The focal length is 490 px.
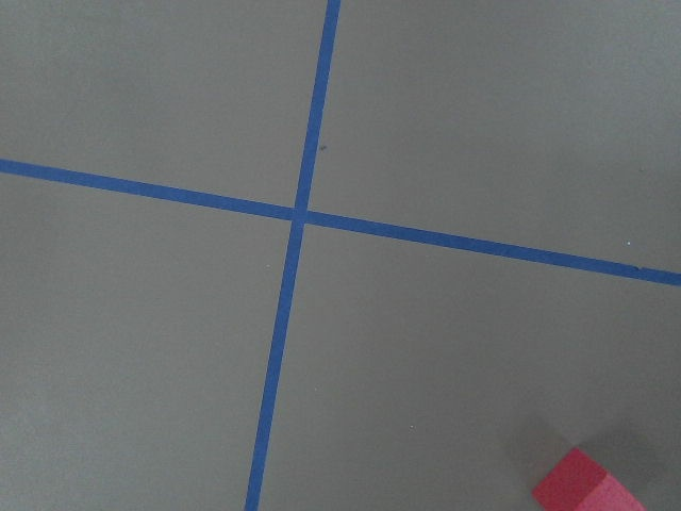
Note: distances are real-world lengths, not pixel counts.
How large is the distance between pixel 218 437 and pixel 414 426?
0.15 m

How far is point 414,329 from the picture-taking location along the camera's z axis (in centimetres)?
38.6

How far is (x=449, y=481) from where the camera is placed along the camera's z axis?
0.39 m

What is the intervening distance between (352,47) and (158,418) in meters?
0.33

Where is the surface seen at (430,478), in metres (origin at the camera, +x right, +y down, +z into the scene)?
(0.070, 0.173, 0.386)

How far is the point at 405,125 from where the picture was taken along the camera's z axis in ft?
1.27

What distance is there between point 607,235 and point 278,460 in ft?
1.02

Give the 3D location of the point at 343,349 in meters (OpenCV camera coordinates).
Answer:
(0.002, 0.072, 0.385)

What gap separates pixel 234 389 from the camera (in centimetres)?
38.3

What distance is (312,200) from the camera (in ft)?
1.26

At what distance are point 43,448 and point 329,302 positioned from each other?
0.815 ft

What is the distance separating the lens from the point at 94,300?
38.1 centimetres

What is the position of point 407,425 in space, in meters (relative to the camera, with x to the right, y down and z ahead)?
(0.052, 0.131, 0.386)

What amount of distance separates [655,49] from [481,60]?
0.14 meters

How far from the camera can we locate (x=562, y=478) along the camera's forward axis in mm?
372

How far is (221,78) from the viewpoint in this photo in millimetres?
383

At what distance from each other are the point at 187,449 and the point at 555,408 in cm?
28.9

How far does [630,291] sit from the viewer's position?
0.39 m
